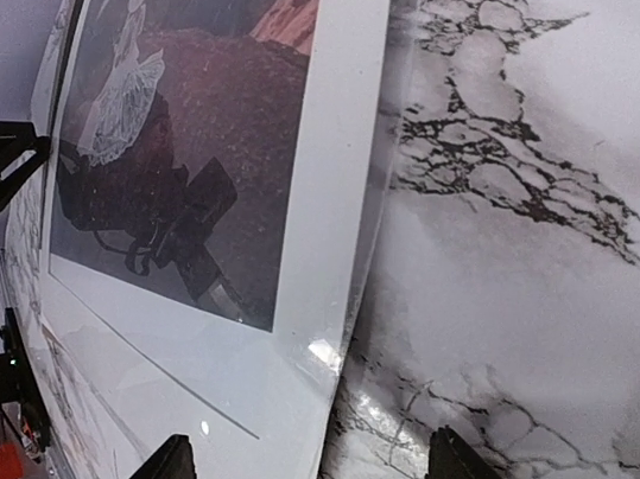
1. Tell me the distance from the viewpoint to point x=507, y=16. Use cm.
That's 8.5cm.
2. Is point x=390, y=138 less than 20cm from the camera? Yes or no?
yes
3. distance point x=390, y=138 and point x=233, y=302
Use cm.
~7.7cm
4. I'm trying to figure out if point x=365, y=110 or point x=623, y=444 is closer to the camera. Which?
Should be point x=623, y=444.
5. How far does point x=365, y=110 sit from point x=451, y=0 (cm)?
Looks like 4.0cm.
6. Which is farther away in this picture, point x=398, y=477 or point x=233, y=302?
Point x=233, y=302 is the more distant one.
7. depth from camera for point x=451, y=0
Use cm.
Maybe 9.4cm.
